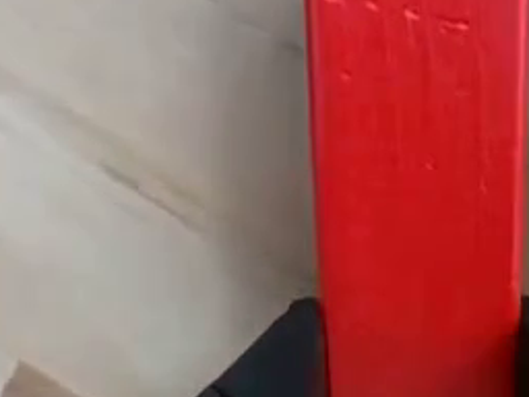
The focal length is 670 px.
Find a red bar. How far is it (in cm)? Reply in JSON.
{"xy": [422, 168], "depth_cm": 8.5}
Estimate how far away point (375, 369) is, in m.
0.093
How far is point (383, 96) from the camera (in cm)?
8.3
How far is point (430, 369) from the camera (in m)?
0.093
